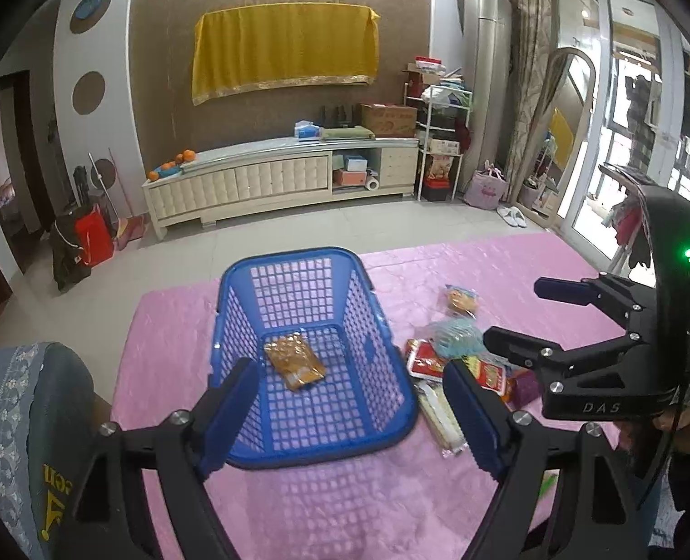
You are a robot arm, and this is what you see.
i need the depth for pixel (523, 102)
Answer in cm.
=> 137.3
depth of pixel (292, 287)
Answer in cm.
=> 39.4
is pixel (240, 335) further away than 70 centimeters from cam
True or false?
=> False
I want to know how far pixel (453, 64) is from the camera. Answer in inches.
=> 58.7
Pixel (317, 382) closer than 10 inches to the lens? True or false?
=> False
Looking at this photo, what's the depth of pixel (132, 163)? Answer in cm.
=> 133.9
